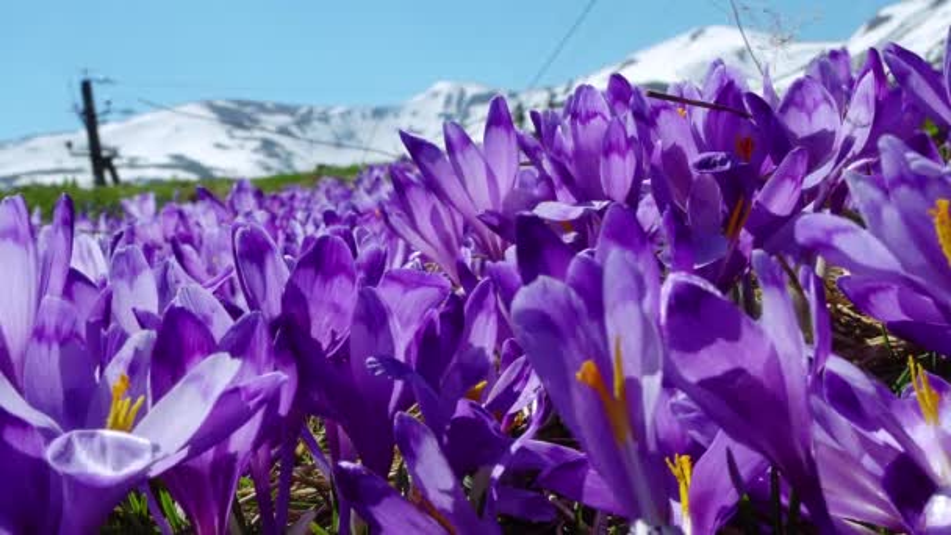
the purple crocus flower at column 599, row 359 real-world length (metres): 0.050
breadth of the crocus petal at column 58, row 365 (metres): 0.016
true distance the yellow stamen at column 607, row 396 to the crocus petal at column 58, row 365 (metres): 0.121
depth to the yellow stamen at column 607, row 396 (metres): 0.272
